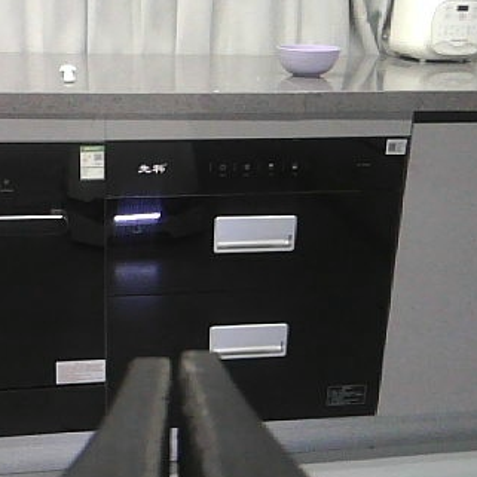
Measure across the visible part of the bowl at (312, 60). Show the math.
Real size: about 11.3 cm
Edges: (280, 60), (336, 60)
Apparent size = 336 - 280 = 56 px
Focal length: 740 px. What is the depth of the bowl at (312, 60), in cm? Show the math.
Depth = focal length * real size / apparent size = 740 * 11.3 / 56 = 149.3 cm
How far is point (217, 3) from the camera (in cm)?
190.4
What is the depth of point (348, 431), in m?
1.626
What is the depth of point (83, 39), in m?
1.887
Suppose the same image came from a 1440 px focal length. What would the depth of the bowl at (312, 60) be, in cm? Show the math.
Depth = focal length * real size / apparent size = 1440 * 11.3 / 56 = 290.6 cm
